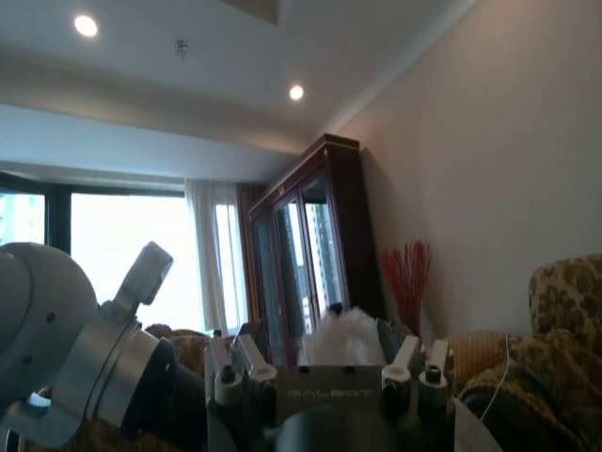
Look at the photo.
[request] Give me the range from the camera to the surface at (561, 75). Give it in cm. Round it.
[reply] 167
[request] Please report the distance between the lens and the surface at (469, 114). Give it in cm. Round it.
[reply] 207
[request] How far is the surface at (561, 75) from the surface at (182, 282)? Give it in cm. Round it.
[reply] 388
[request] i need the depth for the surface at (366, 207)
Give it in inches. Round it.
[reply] 110
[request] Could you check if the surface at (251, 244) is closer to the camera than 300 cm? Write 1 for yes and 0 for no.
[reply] 0
